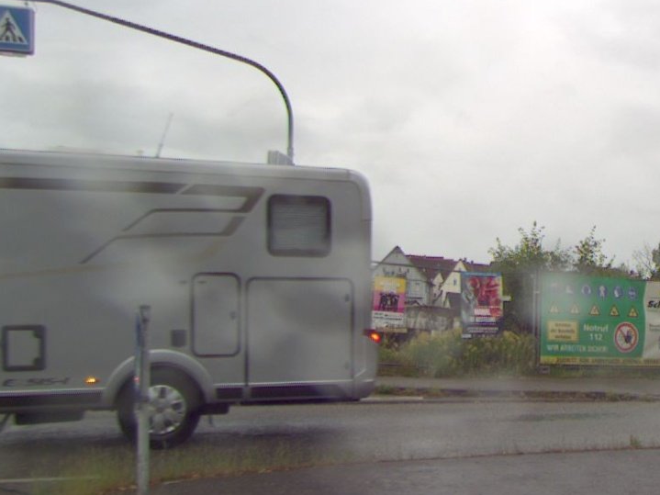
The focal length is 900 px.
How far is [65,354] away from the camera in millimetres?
8726

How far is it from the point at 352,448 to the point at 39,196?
355 centimetres

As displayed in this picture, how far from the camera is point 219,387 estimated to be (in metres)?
8.91

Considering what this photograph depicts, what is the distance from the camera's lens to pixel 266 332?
9.04 m

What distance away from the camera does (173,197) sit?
351 inches

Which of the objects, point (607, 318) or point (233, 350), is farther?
point (607, 318)

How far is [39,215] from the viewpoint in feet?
28.6

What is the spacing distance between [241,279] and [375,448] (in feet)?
7.65

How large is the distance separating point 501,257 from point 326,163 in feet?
33.6

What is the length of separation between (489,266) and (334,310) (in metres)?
8.39

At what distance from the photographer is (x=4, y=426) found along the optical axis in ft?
29.2

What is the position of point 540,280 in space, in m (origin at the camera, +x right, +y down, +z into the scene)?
(4.06, 0.60, 17.18)

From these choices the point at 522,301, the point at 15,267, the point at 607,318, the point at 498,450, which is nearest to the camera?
the point at 498,450

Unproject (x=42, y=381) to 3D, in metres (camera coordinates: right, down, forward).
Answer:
(-2.46, 1.16, 8.67)

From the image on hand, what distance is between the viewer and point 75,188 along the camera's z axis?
28.9ft

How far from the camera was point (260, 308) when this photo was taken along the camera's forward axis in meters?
9.02

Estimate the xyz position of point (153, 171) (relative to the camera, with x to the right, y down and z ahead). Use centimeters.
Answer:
(-155, -65, 889)

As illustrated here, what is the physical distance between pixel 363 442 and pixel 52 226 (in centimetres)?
342

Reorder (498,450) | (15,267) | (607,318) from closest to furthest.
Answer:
(498,450)
(15,267)
(607,318)

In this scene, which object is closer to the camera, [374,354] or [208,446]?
[208,446]

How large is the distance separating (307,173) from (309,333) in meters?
1.51

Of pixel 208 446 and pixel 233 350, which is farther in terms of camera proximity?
pixel 233 350

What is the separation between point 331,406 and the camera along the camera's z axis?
921 cm
